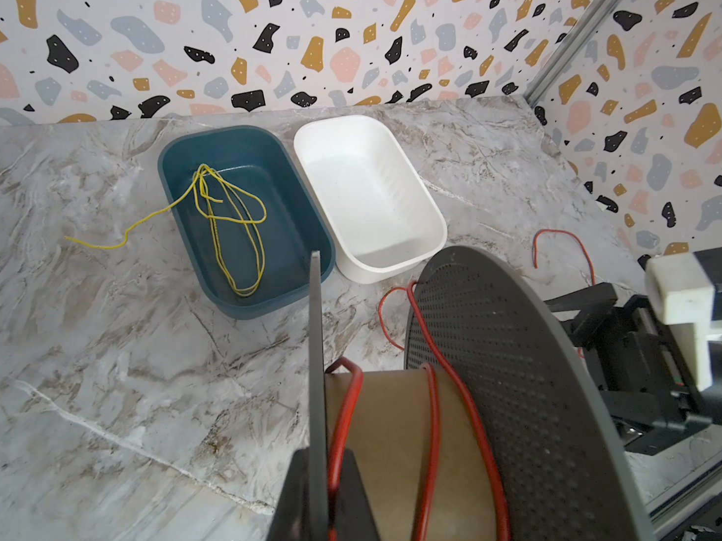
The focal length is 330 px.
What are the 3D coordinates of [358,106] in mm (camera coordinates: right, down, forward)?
(-9, -289, 642)

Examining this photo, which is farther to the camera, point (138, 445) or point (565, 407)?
point (138, 445)

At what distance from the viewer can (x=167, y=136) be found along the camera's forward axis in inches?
19.00

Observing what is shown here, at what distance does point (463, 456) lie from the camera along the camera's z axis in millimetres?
123

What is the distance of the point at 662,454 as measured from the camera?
50.9 centimetres

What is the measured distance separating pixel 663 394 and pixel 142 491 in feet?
1.44

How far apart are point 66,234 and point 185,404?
25.1 centimetres

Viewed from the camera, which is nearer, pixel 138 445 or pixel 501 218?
pixel 138 445

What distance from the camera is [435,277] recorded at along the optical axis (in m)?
0.17

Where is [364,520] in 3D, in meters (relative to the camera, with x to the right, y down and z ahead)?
(0.000, 0.048, 0.067)

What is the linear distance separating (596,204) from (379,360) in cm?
57.3

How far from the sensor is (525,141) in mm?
743

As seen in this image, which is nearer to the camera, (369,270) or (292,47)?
(369,270)

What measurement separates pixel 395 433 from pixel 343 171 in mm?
478

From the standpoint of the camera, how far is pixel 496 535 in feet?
0.37

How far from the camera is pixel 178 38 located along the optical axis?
1.447ft

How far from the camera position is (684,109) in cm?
65.1
